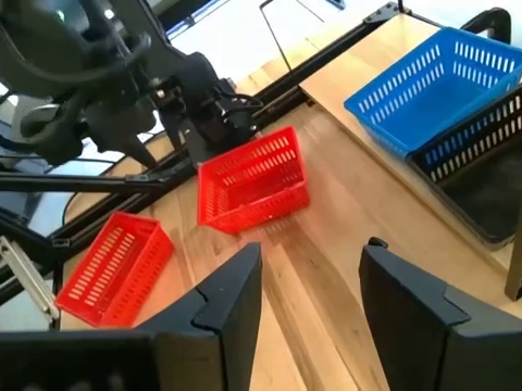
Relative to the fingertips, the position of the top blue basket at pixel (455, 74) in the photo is higher.
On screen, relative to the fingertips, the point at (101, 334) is lower.
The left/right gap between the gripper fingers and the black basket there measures 20.7 centimeters to the right.
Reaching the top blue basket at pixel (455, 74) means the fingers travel 19.8 centimeters to the right, 4.5 centimeters up and 35.1 centimeters forward.
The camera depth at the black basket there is 34.2 centimeters.
